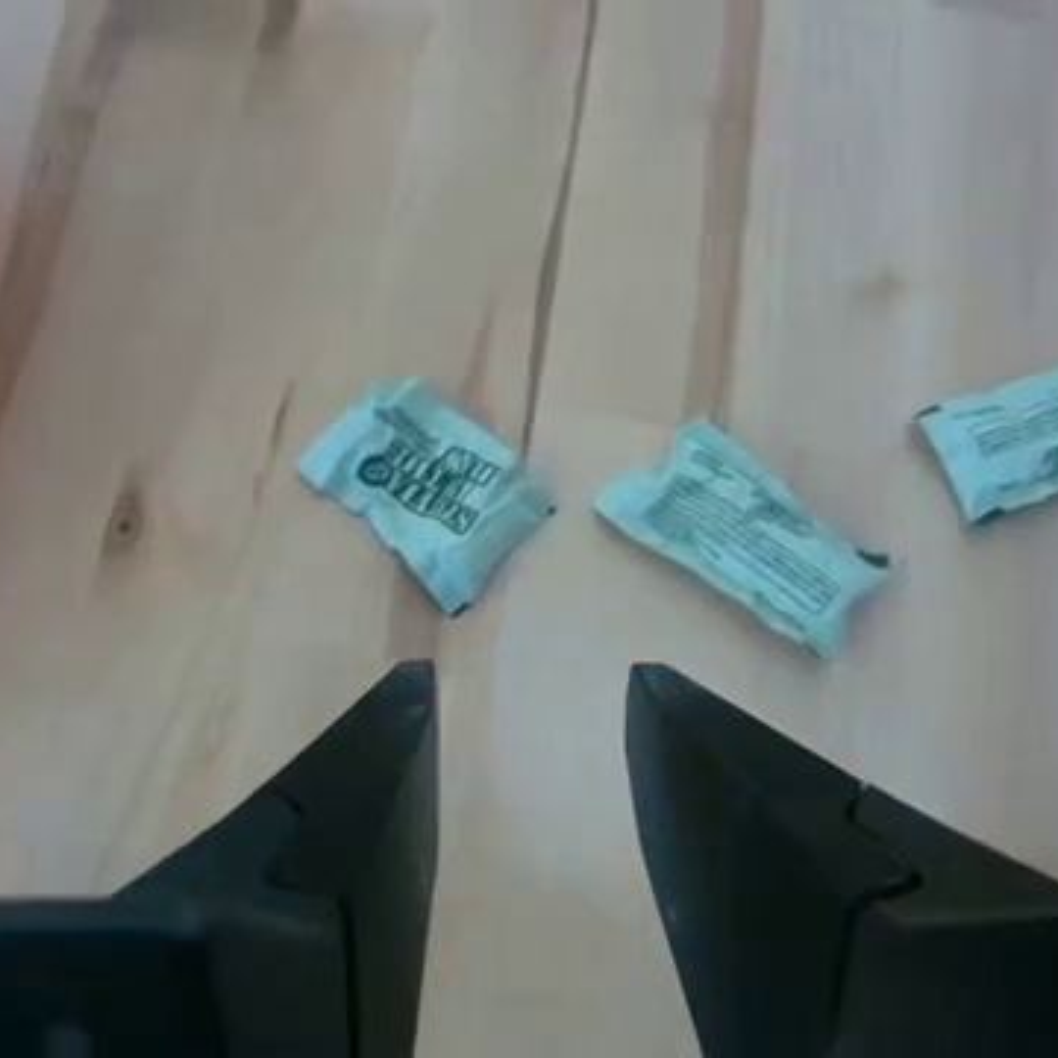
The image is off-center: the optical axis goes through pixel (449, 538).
Write the position of the pale green sachet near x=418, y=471 relative to the camera as x, y, z, in meters, using the axes x right, y down, z forward.
Answer:
[-0.007, -0.014, 0.206]
